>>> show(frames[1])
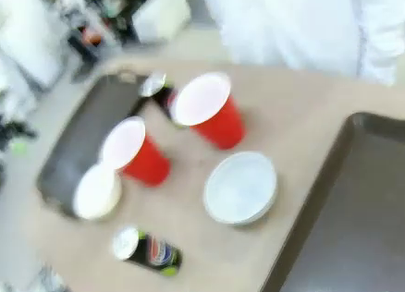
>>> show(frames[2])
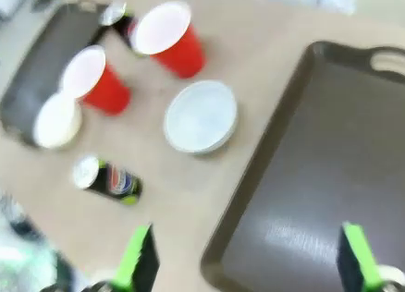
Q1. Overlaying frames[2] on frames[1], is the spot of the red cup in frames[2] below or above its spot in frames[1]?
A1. above

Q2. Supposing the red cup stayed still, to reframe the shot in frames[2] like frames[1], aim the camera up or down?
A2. up

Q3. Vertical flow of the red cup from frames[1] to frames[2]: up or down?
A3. up

